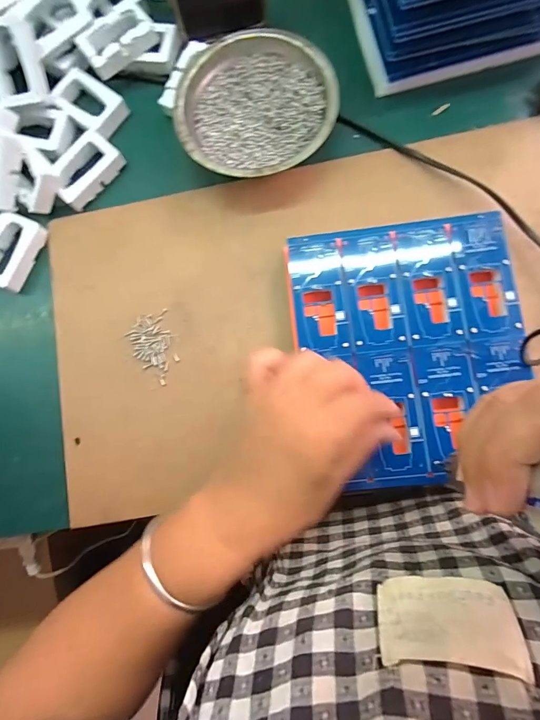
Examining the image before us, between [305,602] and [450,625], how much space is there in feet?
0.219

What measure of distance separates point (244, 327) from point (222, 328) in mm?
18

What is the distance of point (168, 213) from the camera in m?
0.330

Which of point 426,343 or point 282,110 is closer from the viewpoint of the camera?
point 426,343

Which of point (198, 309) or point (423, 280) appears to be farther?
point (198, 309)

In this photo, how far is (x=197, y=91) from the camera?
1.064 feet

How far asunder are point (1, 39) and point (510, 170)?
1.420 ft

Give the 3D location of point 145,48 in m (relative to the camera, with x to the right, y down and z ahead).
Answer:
(-0.110, -0.275, 0.340)

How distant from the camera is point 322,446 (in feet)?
0.645

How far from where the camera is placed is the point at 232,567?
21.4cm

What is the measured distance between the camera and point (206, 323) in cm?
31.4

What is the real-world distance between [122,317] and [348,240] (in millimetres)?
192

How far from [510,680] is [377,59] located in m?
0.420

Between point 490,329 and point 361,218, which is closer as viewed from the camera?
point 490,329

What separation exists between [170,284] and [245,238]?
7.4 cm

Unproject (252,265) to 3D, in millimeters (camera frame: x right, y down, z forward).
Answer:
(-14, -78, 319)

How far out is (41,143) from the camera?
0.332 meters

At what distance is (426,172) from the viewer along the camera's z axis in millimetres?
319

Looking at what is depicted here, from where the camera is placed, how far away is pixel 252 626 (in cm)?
18.9

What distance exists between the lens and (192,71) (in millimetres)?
314

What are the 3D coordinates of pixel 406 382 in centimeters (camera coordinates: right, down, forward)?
(9.8, 1.6, 27.7)
